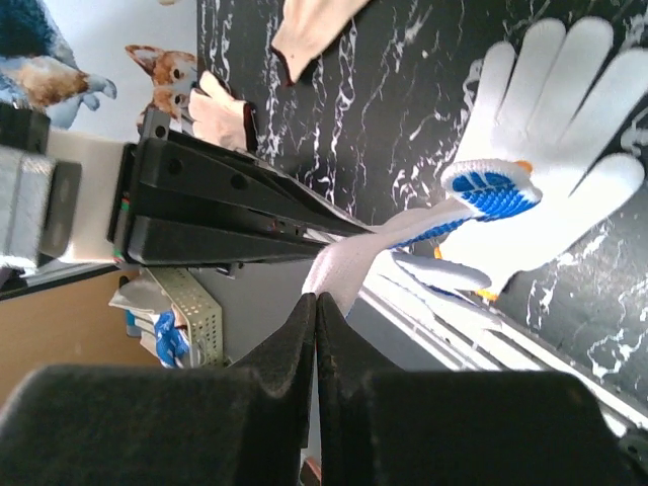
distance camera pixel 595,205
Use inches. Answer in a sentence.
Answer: Judging by eye, pixel 595,205 is 11.5 in from the camera.
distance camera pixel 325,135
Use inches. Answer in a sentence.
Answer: Judging by eye, pixel 325,135 is 19.6 in from the camera.
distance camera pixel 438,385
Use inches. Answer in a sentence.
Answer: Judging by eye, pixel 438,385 is 1.3 in from the camera.
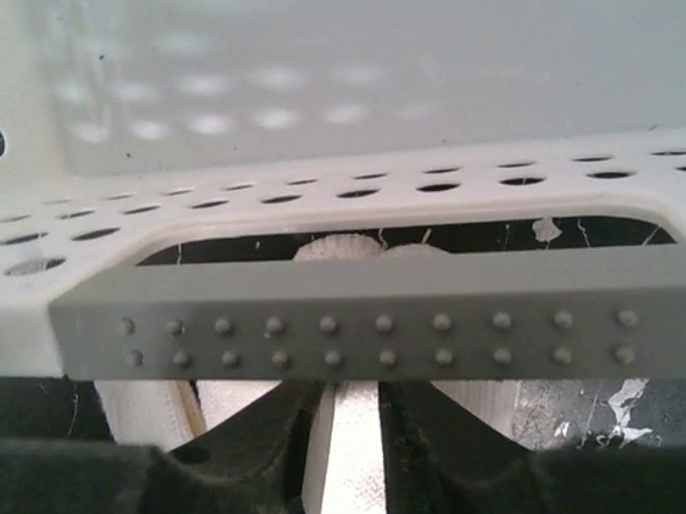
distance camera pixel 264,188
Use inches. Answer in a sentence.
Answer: Judging by eye, pixel 264,188 is 4.8 in from the camera.
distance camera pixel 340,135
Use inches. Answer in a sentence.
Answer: Judging by eye, pixel 340,135 is 5.5 in from the camera.
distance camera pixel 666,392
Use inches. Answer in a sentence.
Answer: Judging by eye, pixel 666,392 is 5.6 in from the camera.
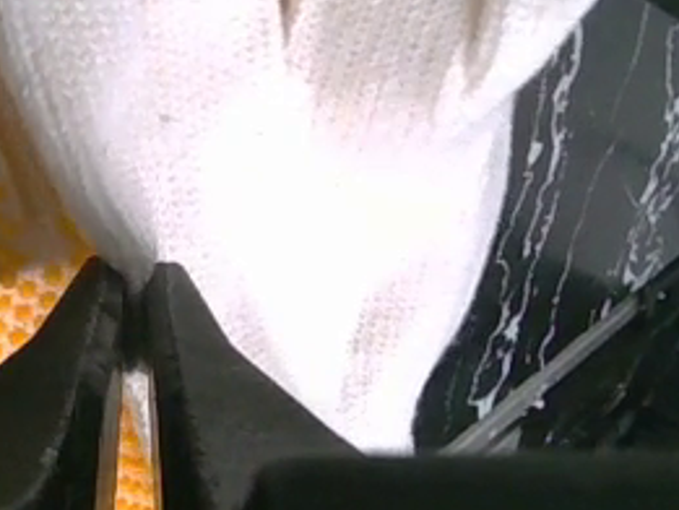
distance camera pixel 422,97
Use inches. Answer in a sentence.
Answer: Judging by eye, pixel 422,97 is 6.5 in from the camera.
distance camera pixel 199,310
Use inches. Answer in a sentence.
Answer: Judging by eye, pixel 199,310 is 4.7 in from the camera.
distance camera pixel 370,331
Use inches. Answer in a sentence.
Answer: Judging by eye, pixel 370,331 is 8.0 in from the camera.
